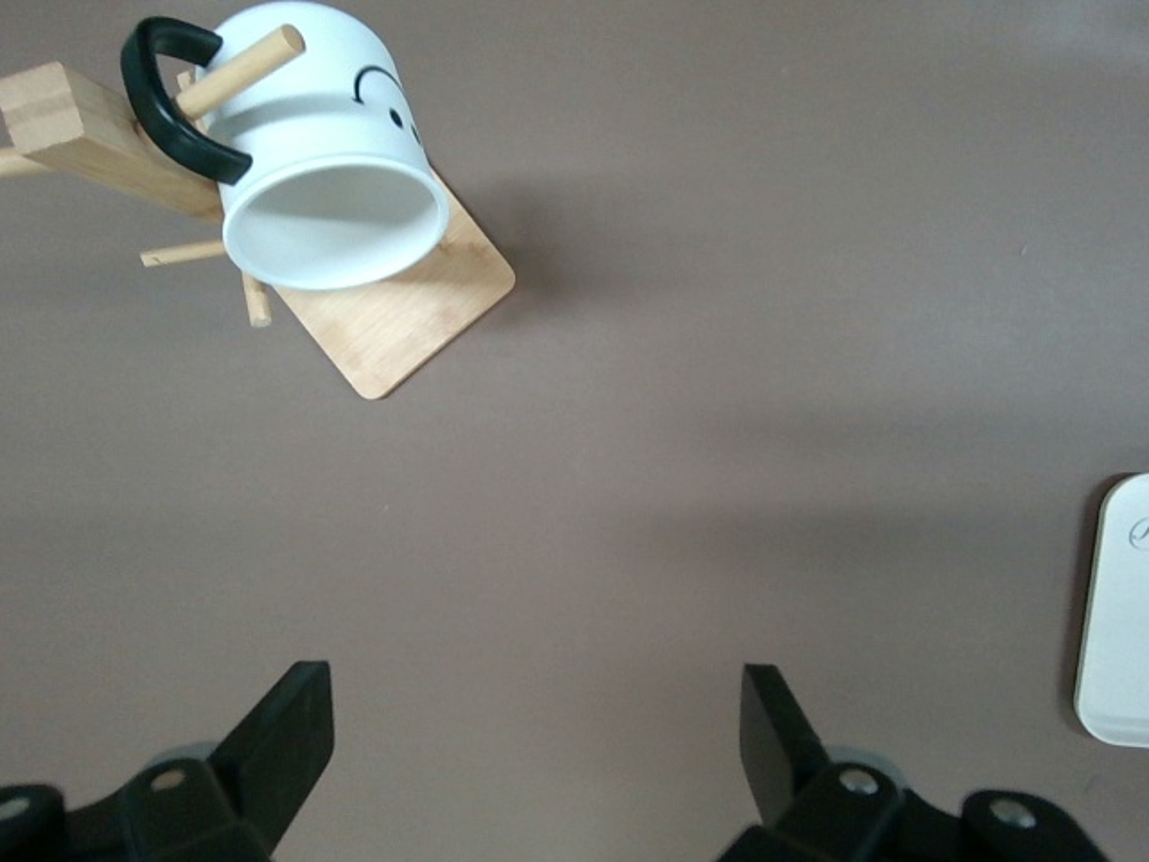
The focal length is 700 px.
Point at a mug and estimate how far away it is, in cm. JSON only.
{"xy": [334, 171], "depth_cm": 29.0}
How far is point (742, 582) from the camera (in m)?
0.570
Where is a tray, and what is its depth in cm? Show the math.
Location: (1119, 613)
Endpoints: (1110, 489), (1110, 744)
Span in the image = 744 - 489 = 255 px
True span: about 20.9 cm
Distance = focal length * true span / span in the image = 700 * 20.9 / 255 = 57.4 cm
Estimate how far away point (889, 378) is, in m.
0.547
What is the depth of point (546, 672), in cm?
58.7
